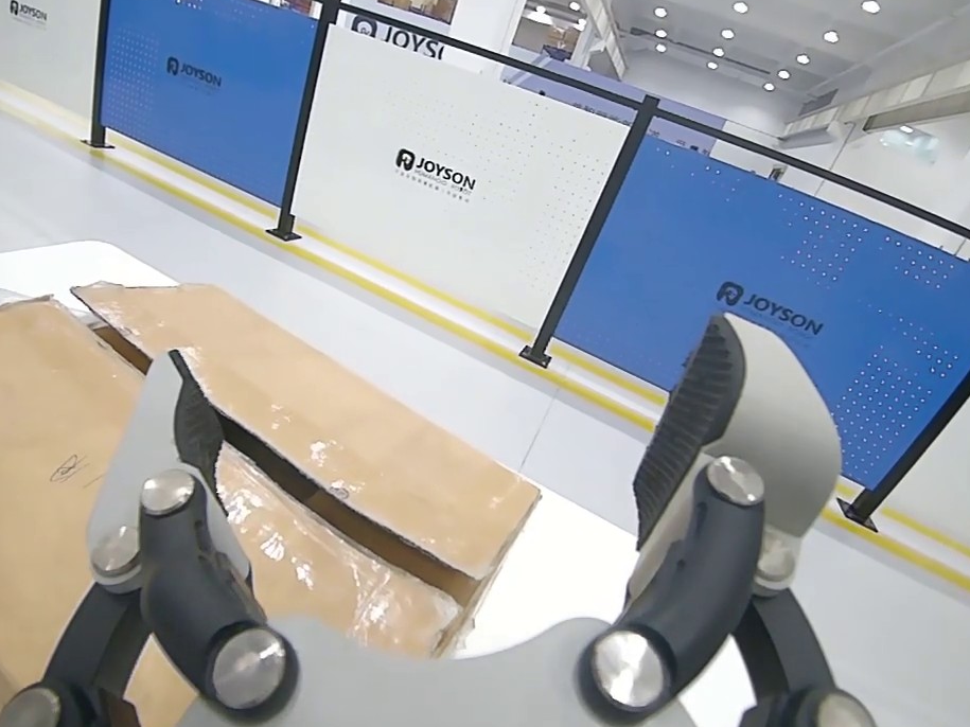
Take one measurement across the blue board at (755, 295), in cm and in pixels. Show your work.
Physical span: about 138.6 cm
Edge pixels: (606, 223), (951, 390)
Span in the image = sqrt((951 - 606)^2 + (390 - 223)^2) = 383 px
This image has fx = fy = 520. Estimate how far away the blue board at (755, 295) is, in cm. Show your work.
Distance from the camera = focal length * physical span / span in the image = 520 * 138.6 / 383 = 188.2 cm
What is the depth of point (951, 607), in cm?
164.9
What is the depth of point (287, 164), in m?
2.57
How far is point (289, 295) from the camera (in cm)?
209.3
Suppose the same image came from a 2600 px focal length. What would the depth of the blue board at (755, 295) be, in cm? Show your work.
Distance from the camera = focal length * physical span / span in the image = 2600 * 138.6 / 383 = 940.9 cm
